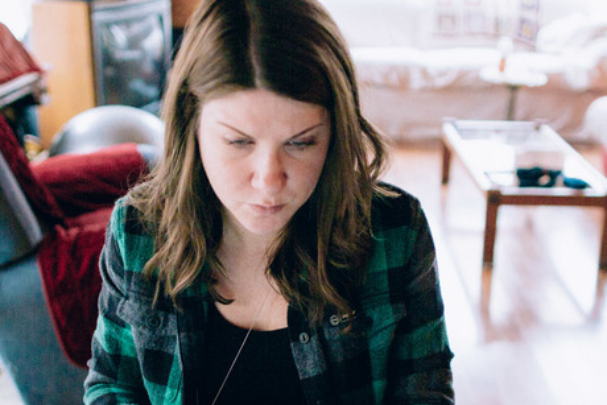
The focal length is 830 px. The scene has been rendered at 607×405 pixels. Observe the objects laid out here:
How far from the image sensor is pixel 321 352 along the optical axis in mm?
1047

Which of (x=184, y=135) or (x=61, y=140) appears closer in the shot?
(x=184, y=135)

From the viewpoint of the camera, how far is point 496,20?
6058 mm

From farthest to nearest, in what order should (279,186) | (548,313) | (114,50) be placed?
(114,50) > (548,313) > (279,186)

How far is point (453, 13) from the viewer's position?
19.9ft

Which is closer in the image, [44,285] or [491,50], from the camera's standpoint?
[44,285]

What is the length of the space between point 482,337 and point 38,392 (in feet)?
5.09

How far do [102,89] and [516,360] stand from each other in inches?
112

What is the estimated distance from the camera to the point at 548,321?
3.07 m

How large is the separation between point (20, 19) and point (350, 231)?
15.9ft

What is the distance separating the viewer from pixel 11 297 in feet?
6.55

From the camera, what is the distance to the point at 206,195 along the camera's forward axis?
1.10 metres

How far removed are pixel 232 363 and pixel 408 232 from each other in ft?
0.95

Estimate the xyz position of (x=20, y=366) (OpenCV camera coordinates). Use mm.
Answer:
(-725, 420, 2094)

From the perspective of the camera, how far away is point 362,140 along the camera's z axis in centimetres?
106

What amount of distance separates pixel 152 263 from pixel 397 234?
324mm

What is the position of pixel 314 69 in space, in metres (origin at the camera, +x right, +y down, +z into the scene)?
(0.01, -0.15, 0.96)

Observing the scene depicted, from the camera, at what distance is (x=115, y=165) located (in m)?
2.72

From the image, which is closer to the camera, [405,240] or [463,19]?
[405,240]

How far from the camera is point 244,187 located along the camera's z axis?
3.10 feet

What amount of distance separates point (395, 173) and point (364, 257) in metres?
3.86

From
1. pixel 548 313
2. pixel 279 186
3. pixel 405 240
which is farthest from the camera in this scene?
pixel 548 313

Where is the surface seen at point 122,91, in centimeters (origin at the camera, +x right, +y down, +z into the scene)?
(-105, -63, 488)
